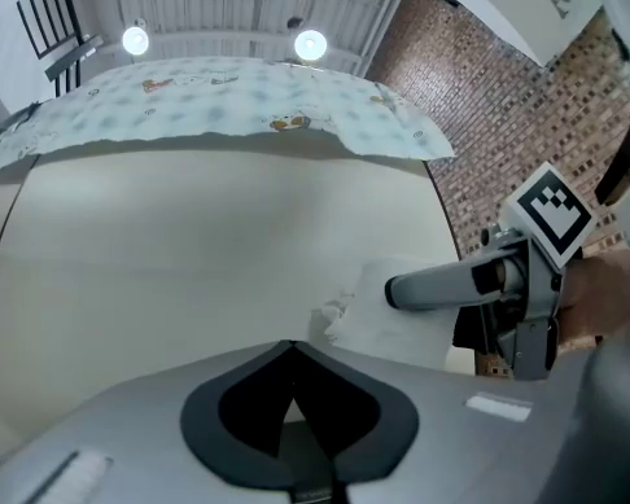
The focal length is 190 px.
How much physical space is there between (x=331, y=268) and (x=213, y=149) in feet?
0.84

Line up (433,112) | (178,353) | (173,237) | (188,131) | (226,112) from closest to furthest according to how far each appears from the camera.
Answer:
(178,353) → (173,237) → (188,131) → (226,112) → (433,112)

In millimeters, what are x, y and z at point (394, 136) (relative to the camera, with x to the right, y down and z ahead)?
(176, -244, 371)

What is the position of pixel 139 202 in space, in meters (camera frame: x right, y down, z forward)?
(-0.238, -0.067, 0.198)

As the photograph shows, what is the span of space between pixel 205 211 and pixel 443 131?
2.60m

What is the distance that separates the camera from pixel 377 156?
1.180ft

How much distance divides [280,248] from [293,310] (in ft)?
0.25

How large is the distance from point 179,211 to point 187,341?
16.1cm

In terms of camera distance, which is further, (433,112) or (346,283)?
(433,112)

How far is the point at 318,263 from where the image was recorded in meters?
0.24

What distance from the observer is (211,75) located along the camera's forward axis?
313 millimetres

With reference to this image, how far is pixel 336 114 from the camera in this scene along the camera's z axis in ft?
1.20

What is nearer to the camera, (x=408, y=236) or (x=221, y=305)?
(x=221, y=305)

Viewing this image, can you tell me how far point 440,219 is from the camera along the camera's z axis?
1.150 feet

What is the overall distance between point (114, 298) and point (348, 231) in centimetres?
31.3

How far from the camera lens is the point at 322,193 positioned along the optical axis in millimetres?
285

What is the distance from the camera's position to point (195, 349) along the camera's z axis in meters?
0.17

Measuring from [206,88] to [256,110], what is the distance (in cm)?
14.4

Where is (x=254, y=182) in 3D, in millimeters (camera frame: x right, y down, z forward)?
(-85, -101, 259)

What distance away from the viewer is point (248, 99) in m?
0.29

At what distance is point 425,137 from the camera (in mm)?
384

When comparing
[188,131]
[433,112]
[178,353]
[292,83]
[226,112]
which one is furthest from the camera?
[433,112]
